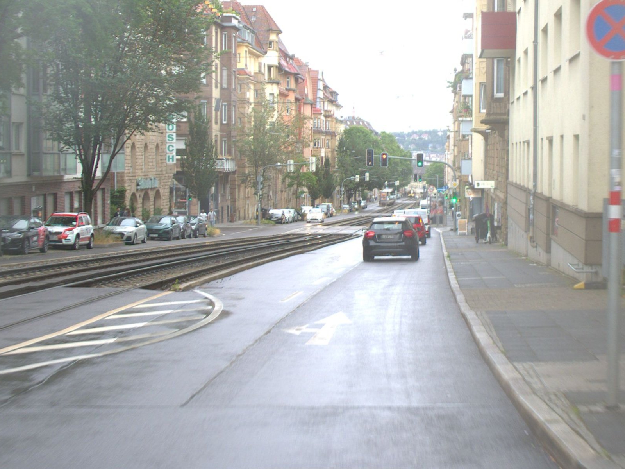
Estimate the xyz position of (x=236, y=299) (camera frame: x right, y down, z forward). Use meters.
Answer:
(-1.23, 1.04, 21.58)

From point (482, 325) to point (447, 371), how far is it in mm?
4448

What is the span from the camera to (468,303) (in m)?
20.7

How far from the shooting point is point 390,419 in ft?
30.2

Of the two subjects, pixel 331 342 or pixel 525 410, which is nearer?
pixel 525 410

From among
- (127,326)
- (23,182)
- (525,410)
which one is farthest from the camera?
(23,182)

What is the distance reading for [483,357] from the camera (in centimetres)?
1314

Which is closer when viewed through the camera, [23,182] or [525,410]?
[525,410]

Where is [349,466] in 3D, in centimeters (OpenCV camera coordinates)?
(21, 132, 768)

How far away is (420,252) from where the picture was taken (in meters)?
42.6

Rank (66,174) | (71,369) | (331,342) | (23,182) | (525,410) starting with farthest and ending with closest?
1. (66,174)
2. (23,182)
3. (331,342)
4. (71,369)
5. (525,410)

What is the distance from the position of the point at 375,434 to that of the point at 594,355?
400 centimetres

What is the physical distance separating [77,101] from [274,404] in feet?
176

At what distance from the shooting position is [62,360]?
502 inches

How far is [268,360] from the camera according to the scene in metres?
12.8

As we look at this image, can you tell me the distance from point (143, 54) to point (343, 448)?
52.0m

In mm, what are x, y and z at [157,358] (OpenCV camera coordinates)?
(-1504, 1193, 13007)

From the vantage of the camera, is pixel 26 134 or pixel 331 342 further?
pixel 26 134

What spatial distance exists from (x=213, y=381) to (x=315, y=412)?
2.08m

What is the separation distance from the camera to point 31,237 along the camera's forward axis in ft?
164

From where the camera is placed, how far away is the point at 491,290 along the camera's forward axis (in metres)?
22.2

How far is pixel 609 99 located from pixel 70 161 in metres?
49.1

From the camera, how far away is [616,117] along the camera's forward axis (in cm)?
2334
